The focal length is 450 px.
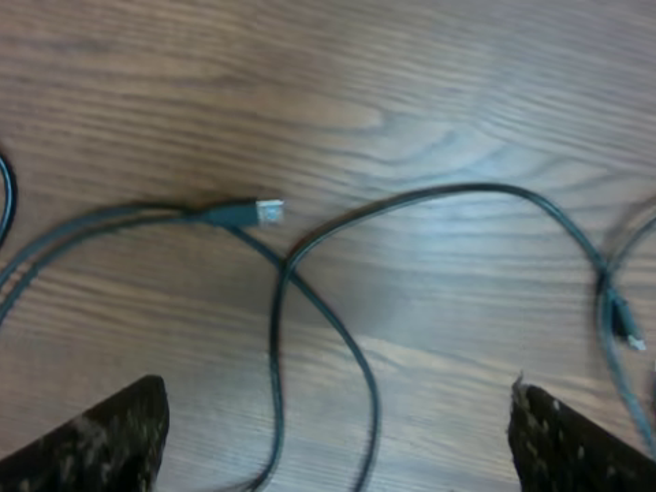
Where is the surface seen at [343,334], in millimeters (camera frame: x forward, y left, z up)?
(249, -9, -49)

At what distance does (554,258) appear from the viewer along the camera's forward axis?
9.62 inches

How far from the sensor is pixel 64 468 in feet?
0.205

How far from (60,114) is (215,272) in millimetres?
117

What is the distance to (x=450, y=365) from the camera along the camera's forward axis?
253 mm

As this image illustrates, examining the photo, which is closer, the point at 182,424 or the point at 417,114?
the point at 417,114

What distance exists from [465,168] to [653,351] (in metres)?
0.157

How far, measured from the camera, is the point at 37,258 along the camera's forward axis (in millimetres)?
249

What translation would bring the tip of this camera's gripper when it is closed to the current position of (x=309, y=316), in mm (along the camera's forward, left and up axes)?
(156, 13, -6)

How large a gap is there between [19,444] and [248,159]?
0.214 m

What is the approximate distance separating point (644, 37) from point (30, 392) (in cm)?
39.4

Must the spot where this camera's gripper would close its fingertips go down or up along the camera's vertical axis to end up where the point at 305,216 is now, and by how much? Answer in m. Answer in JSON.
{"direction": "up", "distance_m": 0.050}

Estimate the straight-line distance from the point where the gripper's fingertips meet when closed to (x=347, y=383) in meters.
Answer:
0.167

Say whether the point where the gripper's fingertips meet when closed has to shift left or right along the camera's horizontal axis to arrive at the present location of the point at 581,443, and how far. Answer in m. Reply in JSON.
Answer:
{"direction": "right", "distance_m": 0.037}

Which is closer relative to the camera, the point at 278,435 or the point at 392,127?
the point at 392,127

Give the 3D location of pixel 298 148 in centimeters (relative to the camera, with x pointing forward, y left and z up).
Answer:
(23.9, 1.6, 5.2)

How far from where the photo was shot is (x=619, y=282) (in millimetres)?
245

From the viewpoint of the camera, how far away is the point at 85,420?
0.237 ft

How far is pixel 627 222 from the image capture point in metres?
0.241

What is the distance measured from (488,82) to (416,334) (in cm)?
14.3

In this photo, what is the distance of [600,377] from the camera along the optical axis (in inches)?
9.96

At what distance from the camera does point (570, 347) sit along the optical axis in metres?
0.251

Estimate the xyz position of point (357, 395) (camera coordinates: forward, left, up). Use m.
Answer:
(0.256, -0.017, -0.087)

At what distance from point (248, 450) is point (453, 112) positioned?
0.736 feet
